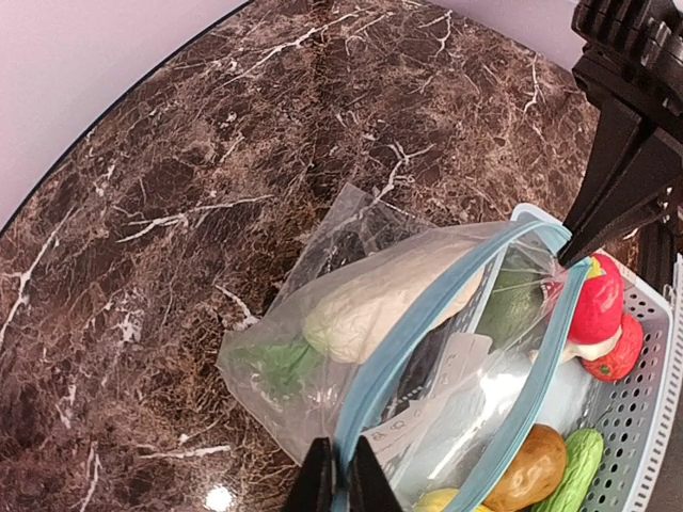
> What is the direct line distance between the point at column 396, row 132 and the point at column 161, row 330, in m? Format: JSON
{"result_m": 0.328}
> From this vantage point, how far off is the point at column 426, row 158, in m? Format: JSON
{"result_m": 0.393}
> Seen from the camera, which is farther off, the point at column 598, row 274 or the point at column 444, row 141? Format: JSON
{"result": "point at column 444, row 141"}
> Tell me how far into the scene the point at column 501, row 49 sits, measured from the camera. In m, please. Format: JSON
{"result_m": 0.502}
